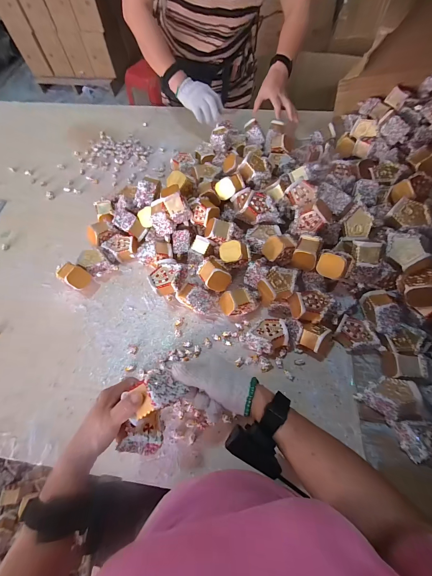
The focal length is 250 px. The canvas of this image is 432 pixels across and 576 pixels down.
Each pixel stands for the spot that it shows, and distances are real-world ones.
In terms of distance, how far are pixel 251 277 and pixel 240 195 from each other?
0.223 meters

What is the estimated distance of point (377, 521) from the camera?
24.8 centimetres

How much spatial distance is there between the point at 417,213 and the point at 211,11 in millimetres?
879

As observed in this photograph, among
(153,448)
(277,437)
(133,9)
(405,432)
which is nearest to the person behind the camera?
(277,437)

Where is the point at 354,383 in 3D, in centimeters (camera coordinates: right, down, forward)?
(30.6, 21.2, 54.8)

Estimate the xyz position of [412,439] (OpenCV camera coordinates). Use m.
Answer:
(0.368, 0.284, 0.464)

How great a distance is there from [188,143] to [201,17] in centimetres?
35.9

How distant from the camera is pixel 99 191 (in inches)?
33.30

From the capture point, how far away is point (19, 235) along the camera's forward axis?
2.535 feet

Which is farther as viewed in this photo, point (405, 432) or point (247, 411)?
point (405, 432)

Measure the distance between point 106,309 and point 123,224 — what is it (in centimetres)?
23.5

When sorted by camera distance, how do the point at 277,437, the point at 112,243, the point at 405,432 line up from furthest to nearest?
the point at 112,243 > the point at 405,432 > the point at 277,437

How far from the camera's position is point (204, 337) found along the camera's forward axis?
592mm

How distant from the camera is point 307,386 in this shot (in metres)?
0.543

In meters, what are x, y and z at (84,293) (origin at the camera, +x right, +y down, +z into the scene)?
(-0.357, 0.015, 0.668)

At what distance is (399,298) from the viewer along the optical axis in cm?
57.3

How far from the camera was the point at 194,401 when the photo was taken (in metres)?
0.377

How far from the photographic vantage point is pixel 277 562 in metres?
0.196

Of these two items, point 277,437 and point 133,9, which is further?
point 133,9

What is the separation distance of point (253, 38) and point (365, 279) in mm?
1107

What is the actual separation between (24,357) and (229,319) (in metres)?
0.504

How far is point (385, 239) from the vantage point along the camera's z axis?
0.547 meters

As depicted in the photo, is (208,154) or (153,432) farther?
(208,154)
